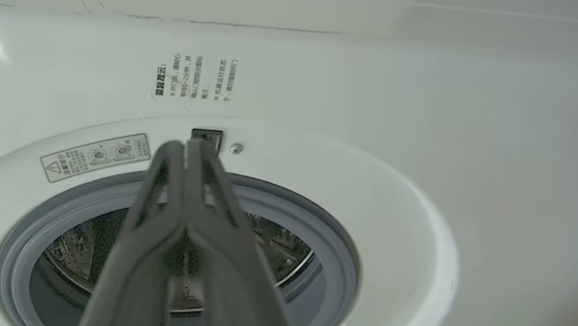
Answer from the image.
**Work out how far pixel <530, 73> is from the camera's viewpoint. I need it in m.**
0.331 metres.

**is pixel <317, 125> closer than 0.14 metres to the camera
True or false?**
False.

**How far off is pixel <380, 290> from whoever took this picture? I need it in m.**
0.511 metres.

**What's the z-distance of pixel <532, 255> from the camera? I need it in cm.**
46.7 centimetres.

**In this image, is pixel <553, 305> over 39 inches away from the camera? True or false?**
False.

